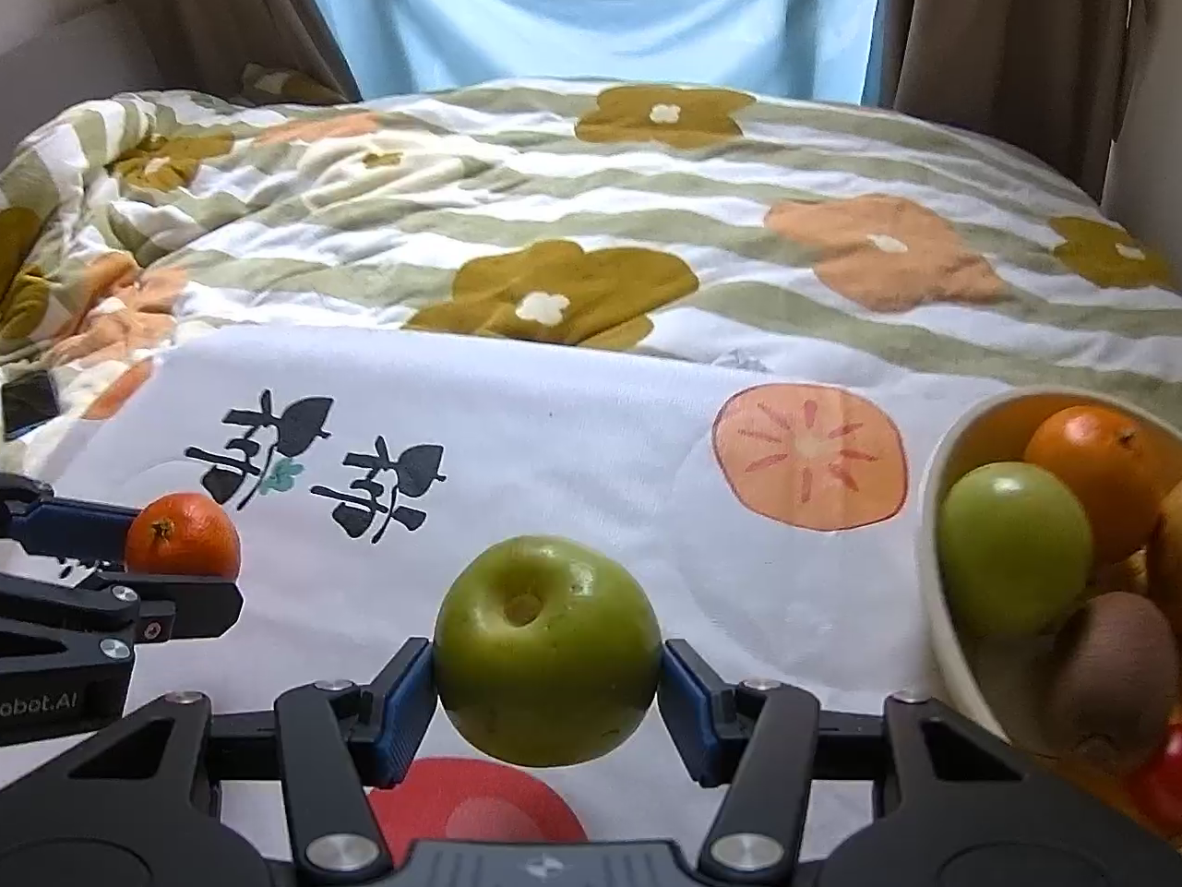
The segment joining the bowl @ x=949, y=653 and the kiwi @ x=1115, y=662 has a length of 5.8 cm.
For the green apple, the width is 4.2 cm.
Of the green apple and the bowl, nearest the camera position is the green apple.
